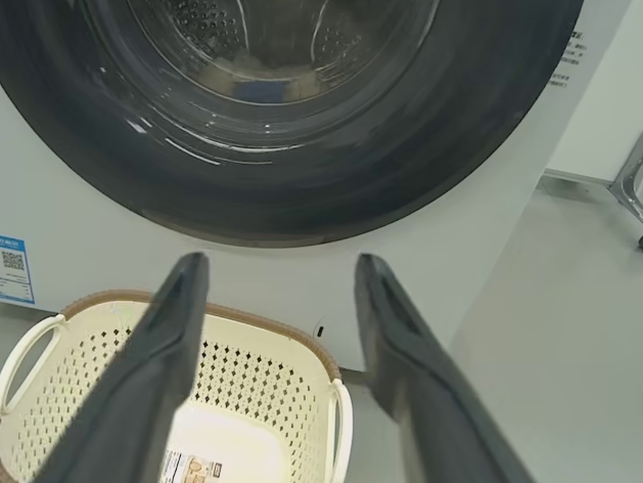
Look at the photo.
- How far apart, point to point, are pixel (x=216, y=381) and the washing machine door located at (x=270, y=177) in inches? Return JSON.
- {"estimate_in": 9.8}
- distance camera the clothes located at (x=253, y=82)
[inches] Return JSON.
- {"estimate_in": 18.0}
- Pixel (x=216, y=381) and pixel (x=639, y=42): which of them is farther from the lens? Return JSON.
- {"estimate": "pixel (x=639, y=42)"}
- Depth-wise, pixel (x=475, y=49) or pixel (x=213, y=118): which comes first? Return JSON.
- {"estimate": "pixel (x=475, y=49)"}
